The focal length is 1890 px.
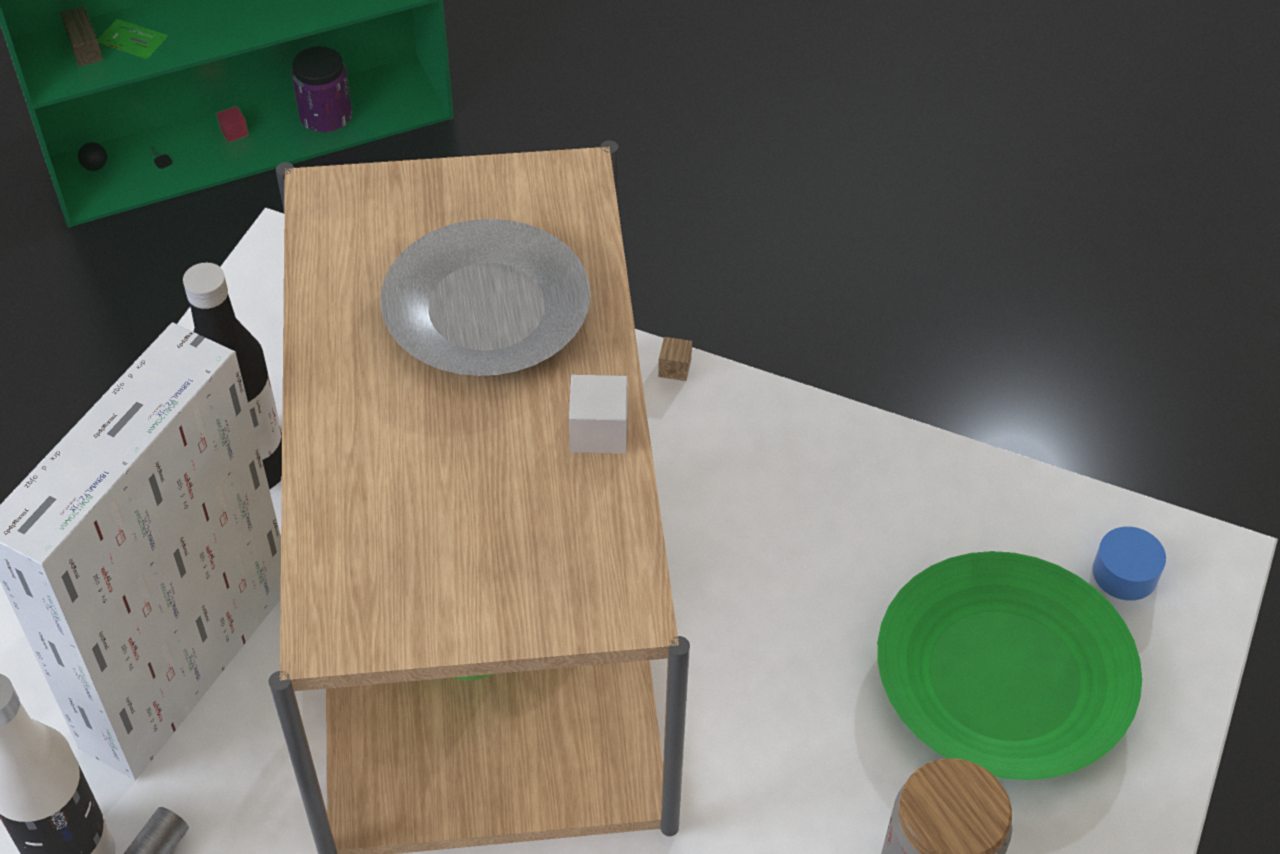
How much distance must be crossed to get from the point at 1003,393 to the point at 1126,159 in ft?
1.707

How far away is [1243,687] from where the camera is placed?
231.9cm

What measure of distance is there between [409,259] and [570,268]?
0.378 feet

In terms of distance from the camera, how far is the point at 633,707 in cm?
141.4

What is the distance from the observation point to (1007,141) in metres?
2.905

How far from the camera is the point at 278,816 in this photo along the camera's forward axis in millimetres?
1372

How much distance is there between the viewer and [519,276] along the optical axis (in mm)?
1350

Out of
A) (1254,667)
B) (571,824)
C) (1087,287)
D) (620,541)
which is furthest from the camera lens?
(1087,287)

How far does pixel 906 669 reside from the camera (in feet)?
4.719

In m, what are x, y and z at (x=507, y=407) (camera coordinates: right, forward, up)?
(-0.090, 1.282, 0.013)

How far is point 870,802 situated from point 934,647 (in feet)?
0.467

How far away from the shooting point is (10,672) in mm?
1443

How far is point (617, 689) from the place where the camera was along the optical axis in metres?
1.423

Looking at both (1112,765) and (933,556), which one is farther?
(933,556)

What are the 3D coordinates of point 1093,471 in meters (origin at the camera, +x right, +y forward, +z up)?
(0.605, 2.519, -0.059)

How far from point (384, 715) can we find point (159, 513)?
0.250m

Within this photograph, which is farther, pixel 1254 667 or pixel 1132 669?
pixel 1254 667

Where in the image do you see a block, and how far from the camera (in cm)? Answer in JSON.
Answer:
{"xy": [598, 414], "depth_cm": 123.2}
